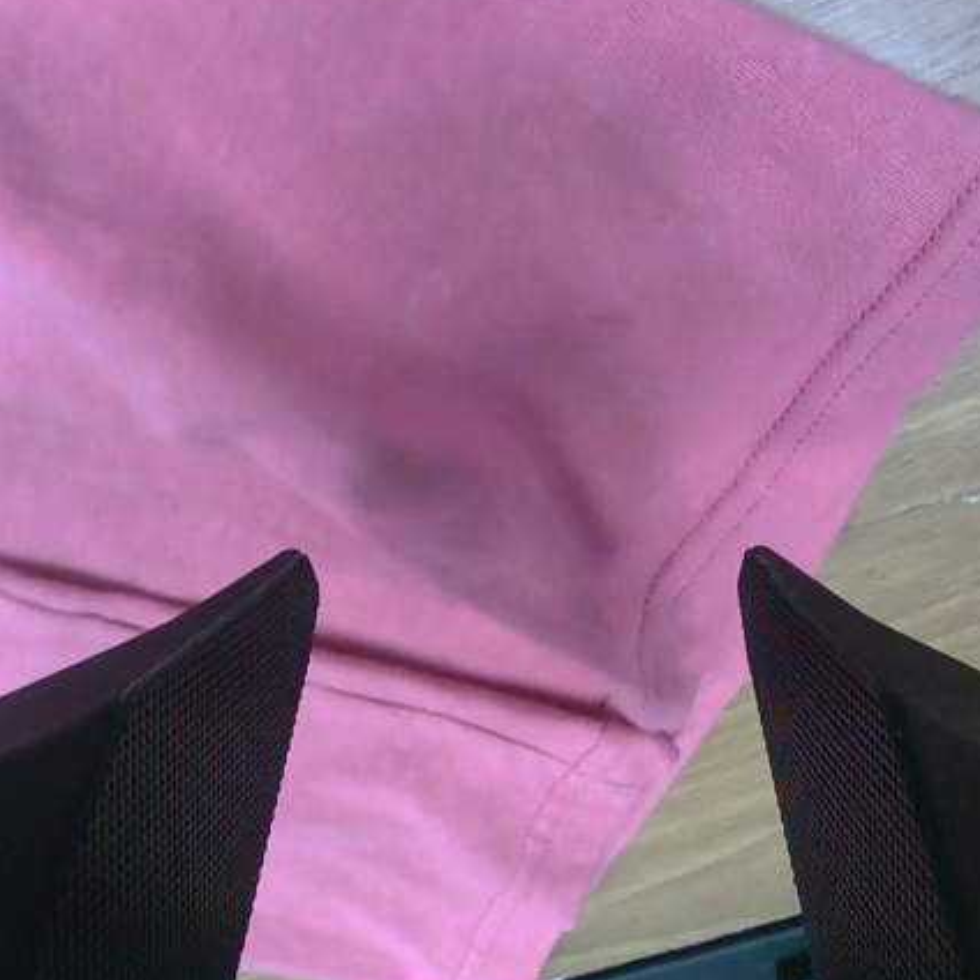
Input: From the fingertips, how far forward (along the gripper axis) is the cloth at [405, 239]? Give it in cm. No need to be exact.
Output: 5 centimetres
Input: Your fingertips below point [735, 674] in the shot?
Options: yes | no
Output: no
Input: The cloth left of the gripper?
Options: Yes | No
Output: Yes
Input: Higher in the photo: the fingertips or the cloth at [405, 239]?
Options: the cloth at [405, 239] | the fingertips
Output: the cloth at [405, 239]
